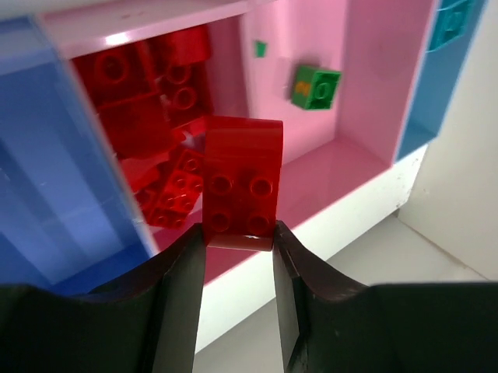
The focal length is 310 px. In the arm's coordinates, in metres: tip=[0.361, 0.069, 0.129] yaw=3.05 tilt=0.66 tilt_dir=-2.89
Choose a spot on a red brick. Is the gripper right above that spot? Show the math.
Red brick: at (241, 183)
Going straight down, the gripper lands at: (239, 228)
Gap right in the image ≈ -0.001 m
Gap up in the image ≈ 0.029 m
Image right, in the arm's axes = (cos(yaw), sin(yaw)) = (cos(3.05), sin(3.05)) = (-0.996, 0.091)
Image up, in the arm's axes = (-sin(yaw), cos(yaw)) = (-0.091, -0.996)
Move = gap right × image right + gap up × image up = -0.001 × (-0.996, 0.091) + 0.029 × (-0.091, -0.996) = (-0.002, -0.029) m
New position = tip + move = (0.361, 0.069) + (-0.002, -0.029) = (0.359, 0.040) m
Length of the move = √((-0.002)² + (-0.029)²) = 0.029 m
Lined up (within 0.02 m)? 0.029 ≥ 0.02, so no
